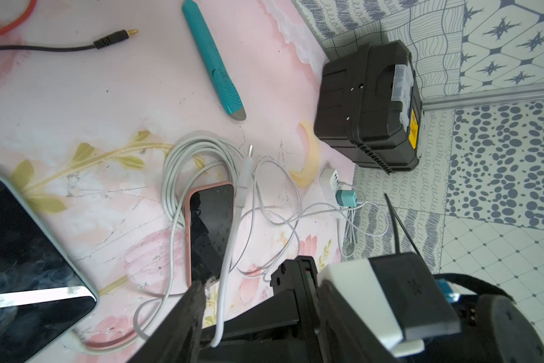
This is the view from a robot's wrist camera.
Is the pink-cased phone at <211, 225> within a radius of 41cm around the gripper fingertips?
Answer:
Yes.
Along the approach axis only, how far from the fingertips to the gold jack at <113, 38>? Report lengths in cm. Number only.
Answer:
18.5
To center the gold jack at <113, 38> on the gripper's axis, what sideways and vertical motion is required? Report lengths in cm. Number only. Count right and up as positive.
Answer:
-15.2, +11.2
